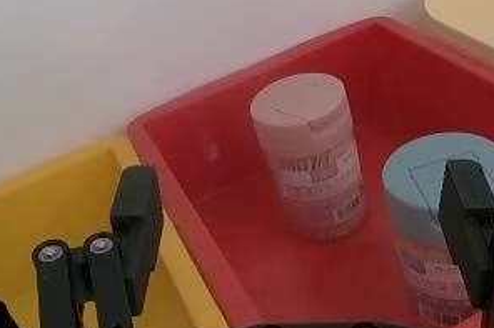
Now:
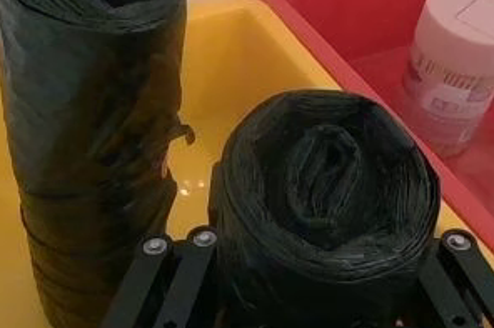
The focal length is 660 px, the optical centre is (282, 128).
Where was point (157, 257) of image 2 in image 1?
on the gripper
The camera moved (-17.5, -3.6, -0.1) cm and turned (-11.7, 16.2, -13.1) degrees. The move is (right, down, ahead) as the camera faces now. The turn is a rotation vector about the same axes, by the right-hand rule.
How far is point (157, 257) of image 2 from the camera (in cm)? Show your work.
Same point in image 1: it moves with the camera, so can't triangulate
Estimated depth ≈ 14.8 cm
